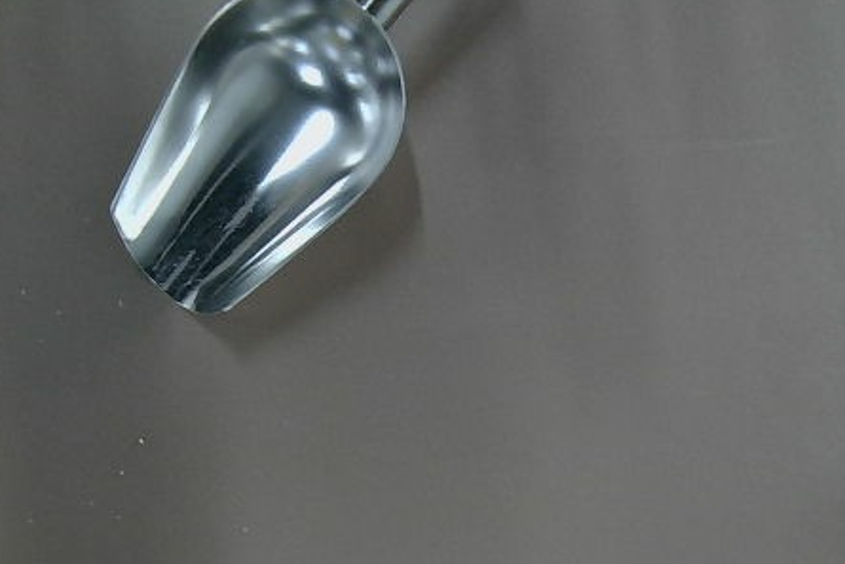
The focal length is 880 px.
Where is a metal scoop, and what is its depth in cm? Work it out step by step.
Pixel: (278, 126)
Edges: (185, 61), (379, 172)
Size in the image = sqrt((379 - 185)^2 + (172 - 61)^2) = 224 px
Actual size: about 9.6 cm
Depth = focal length * actual size / size in the image = 880 * 9.6 / 224 = 37.7 cm
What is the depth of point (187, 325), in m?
0.400
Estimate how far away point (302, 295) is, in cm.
40.2
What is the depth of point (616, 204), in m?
0.409
